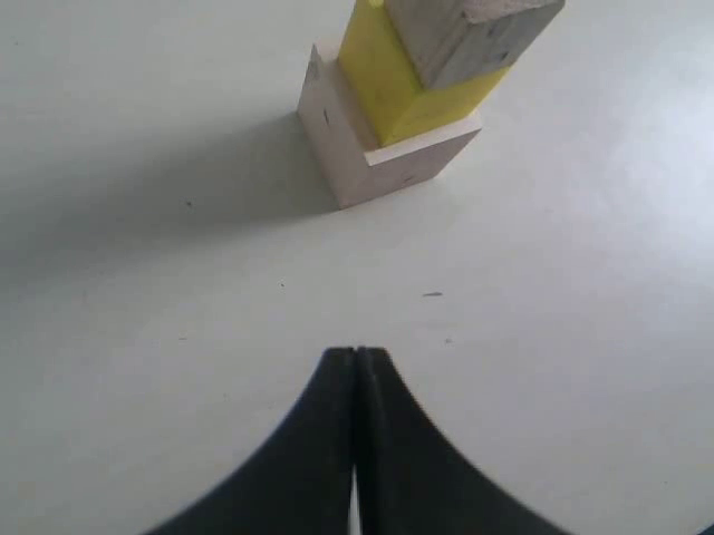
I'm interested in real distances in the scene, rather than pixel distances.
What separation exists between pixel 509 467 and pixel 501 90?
28.3 cm

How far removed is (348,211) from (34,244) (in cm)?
19.6

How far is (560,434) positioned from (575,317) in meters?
0.083

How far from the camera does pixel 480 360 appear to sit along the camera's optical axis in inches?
14.78

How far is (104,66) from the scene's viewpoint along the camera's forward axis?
0.374 meters

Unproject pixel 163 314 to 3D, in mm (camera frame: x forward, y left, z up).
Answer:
(337, 117, -44)

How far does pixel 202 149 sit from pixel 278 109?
6.2 centimetres

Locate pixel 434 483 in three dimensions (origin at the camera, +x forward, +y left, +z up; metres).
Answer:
(0.069, -0.010, -0.030)

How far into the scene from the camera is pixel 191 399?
327 millimetres

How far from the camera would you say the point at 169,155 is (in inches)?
14.41

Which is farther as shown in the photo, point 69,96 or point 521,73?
point 521,73

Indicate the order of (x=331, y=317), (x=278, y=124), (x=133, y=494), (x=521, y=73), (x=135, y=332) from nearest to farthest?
1. (x=133, y=494)
2. (x=135, y=332)
3. (x=331, y=317)
4. (x=278, y=124)
5. (x=521, y=73)

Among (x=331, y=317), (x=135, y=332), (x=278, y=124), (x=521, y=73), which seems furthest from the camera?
(x=521, y=73)

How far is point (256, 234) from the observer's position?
36.4cm

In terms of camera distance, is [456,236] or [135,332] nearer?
[135,332]

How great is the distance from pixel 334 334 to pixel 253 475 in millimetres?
289

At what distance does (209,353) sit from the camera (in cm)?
33.6

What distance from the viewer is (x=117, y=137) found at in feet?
1.187

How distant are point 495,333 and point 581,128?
192 millimetres

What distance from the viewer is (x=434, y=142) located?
323mm

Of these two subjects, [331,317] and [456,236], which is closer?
[331,317]

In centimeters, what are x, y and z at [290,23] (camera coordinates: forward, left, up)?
(41.7, 4.8, 16.5)

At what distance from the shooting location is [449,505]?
6.4cm
